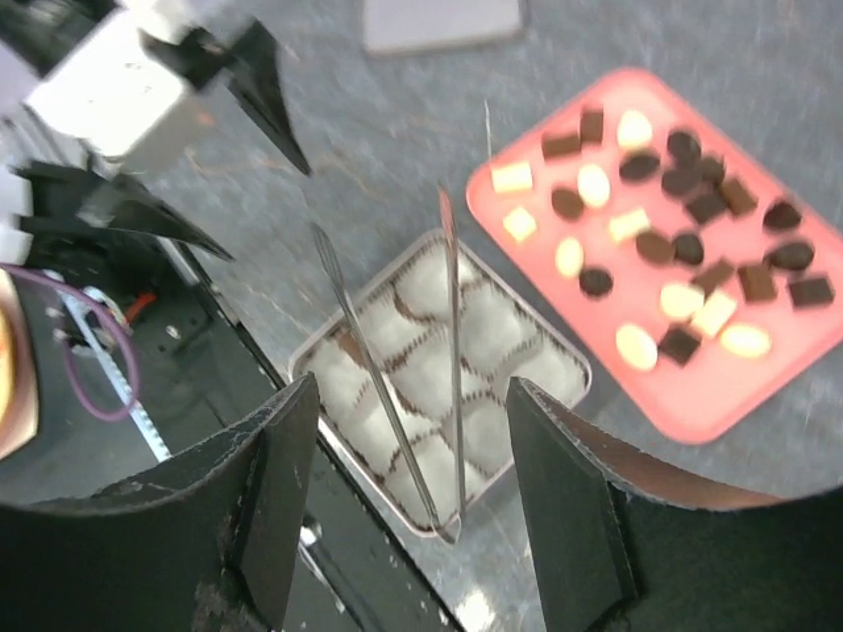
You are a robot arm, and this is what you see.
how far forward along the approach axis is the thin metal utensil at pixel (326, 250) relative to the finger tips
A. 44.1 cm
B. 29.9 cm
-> B
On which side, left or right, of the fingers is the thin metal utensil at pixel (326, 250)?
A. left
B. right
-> A
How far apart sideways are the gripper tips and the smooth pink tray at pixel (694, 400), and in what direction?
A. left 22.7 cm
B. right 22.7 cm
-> B
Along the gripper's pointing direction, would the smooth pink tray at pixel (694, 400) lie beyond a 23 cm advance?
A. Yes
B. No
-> B
